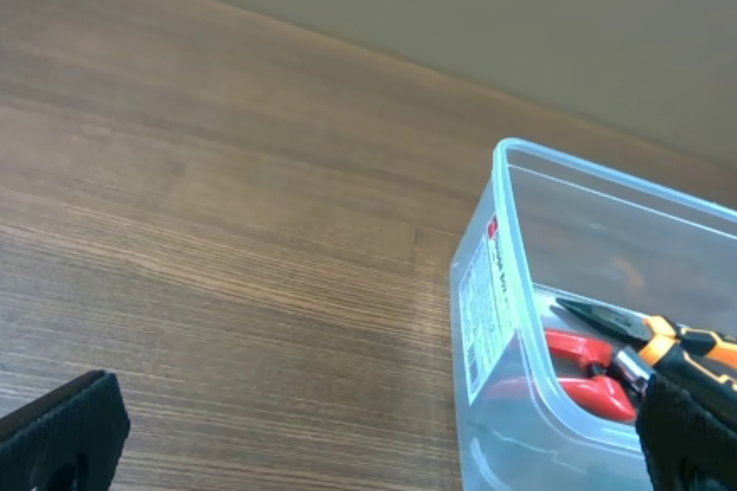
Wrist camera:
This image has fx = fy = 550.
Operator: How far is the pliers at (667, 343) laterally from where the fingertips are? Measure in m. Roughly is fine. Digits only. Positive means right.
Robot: +0.18
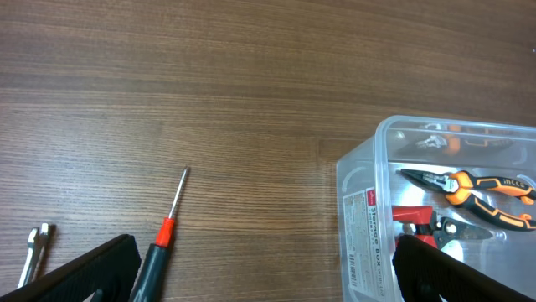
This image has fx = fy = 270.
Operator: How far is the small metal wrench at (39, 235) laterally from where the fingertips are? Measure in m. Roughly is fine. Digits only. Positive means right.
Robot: -0.19
